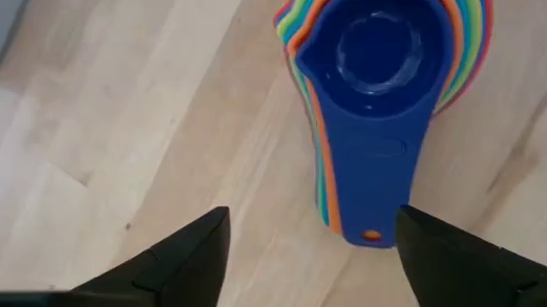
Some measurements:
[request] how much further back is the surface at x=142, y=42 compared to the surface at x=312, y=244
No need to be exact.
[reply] 2 inches.
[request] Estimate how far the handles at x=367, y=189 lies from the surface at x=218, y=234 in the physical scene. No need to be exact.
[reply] 3 inches.
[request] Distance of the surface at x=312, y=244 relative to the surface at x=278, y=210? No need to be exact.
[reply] 1 inch.
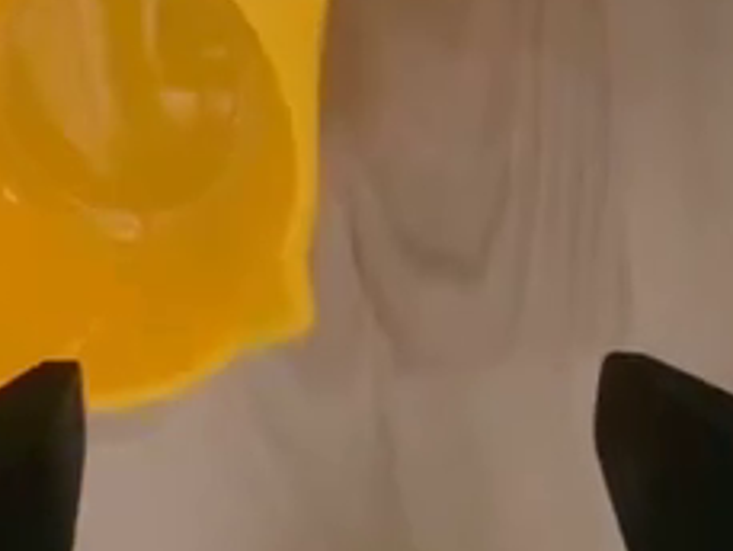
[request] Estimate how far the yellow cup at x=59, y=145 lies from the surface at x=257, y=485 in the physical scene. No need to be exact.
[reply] 3 inches.
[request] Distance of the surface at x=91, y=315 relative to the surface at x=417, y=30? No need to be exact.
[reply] 3 inches.
